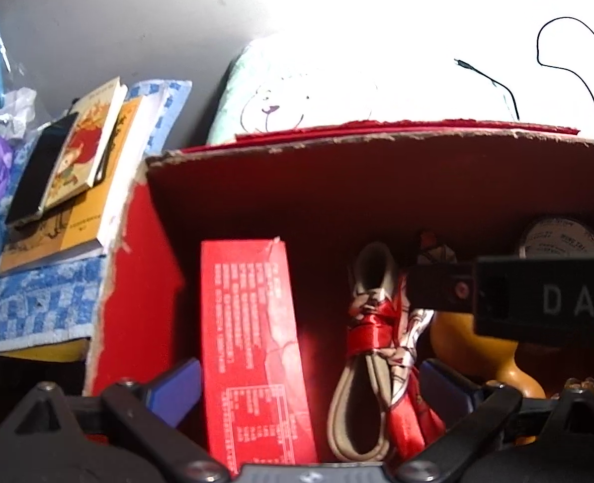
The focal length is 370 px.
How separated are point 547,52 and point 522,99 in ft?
0.597

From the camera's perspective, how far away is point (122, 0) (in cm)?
43.3

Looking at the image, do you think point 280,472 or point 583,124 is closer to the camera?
point 280,472

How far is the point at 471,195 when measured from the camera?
0.192 m

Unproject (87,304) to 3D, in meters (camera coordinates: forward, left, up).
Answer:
(0.300, 0.194, -0.053)

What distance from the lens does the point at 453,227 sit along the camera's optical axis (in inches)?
8.45

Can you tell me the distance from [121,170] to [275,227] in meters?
0.247

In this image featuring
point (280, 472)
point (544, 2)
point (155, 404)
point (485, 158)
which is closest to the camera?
point (280, 472)

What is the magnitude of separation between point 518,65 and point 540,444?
516 mm

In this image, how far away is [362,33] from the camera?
0.480 m

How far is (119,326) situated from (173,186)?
79 mm

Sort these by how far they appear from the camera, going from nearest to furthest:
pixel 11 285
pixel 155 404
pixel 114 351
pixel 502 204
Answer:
pixel 155 404, pixel 114 351, pixel 502 204, pixel 11 285

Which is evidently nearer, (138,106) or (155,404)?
(155,404)

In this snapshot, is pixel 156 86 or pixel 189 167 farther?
pixel 156 86

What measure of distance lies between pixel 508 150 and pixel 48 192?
0.428m

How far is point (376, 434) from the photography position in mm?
174

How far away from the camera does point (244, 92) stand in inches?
16.55

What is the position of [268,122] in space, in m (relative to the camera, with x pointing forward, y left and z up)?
(0.379, 0.031, 0.126)

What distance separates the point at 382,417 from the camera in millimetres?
170

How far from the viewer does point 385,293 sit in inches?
7.96

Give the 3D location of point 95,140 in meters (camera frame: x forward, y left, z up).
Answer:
(0.370, 0.230, 0.120)

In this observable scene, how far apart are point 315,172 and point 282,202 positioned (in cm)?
2.8

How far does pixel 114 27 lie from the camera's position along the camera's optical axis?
1.536ft
